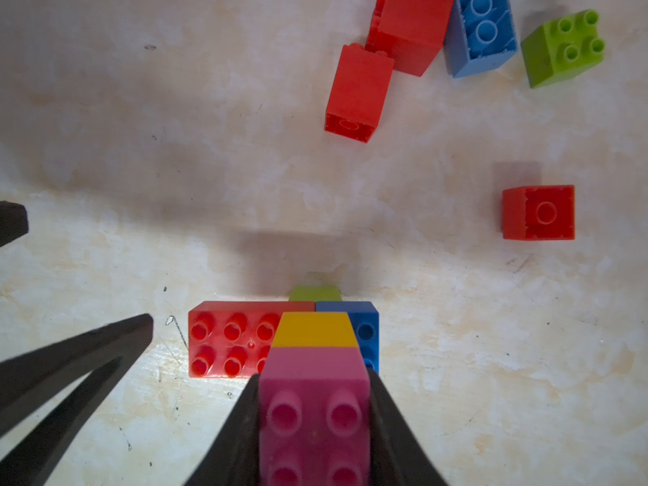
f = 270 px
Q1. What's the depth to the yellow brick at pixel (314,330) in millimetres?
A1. 108 mm.

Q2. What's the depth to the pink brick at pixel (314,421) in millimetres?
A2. 78 mm.

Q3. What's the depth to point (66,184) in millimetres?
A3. 175 mm.

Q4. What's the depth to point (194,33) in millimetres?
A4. 171 mm.

